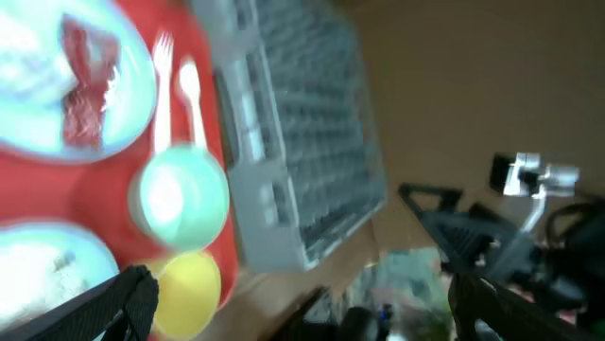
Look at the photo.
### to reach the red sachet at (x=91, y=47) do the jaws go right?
Nope

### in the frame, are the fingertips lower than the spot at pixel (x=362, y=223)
Yep

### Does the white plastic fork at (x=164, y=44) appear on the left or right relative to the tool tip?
Left

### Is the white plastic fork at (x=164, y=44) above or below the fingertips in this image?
Above

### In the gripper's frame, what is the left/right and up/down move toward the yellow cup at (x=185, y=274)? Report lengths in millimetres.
109 millimetres left; 139 millimetres down

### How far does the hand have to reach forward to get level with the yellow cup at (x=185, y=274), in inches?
5.6 inches

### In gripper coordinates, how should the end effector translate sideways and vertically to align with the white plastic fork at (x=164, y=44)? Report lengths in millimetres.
181 millimetres left; 46 millimetres up

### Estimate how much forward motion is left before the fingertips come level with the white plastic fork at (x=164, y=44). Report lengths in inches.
14.1 inches

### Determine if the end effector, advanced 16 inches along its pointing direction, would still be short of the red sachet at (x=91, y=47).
Nope

